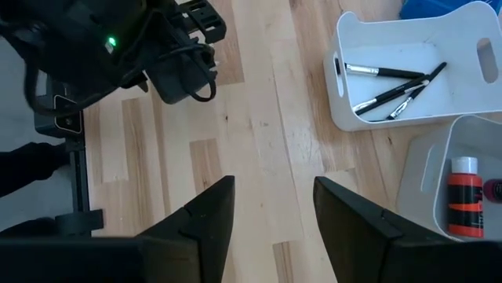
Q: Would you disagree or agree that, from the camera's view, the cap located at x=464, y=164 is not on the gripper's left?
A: agree
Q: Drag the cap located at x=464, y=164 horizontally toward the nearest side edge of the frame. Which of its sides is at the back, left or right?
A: left
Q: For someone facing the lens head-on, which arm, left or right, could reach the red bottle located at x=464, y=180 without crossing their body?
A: left
